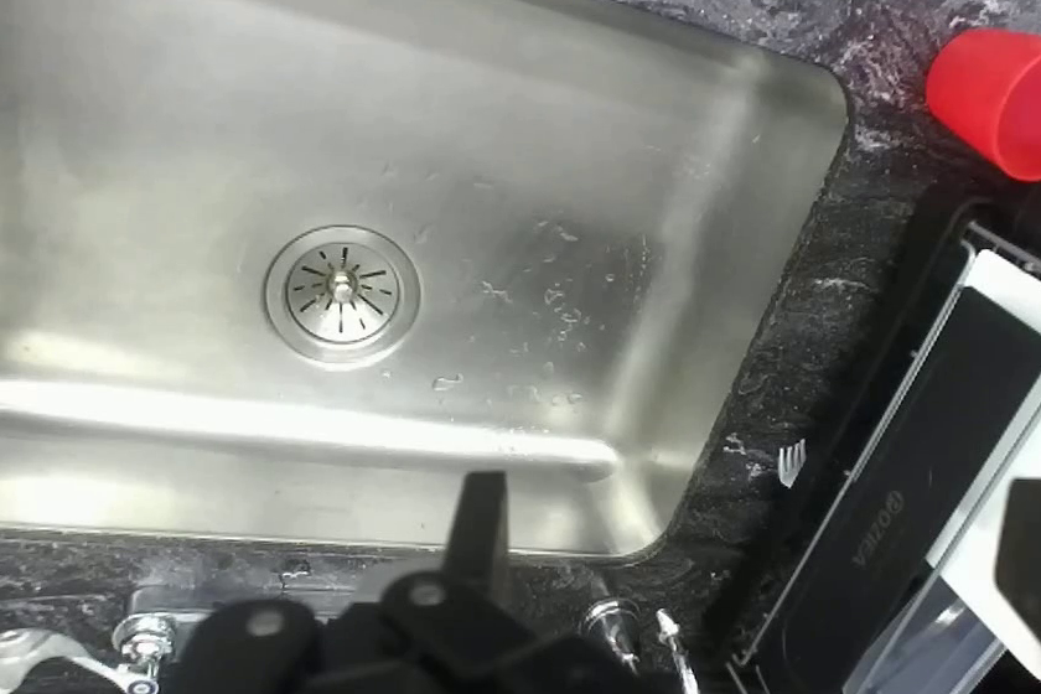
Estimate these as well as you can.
90 mm wide hole, the drain at (x=341, y=294) pass or not
Reply YES or NO.
NO

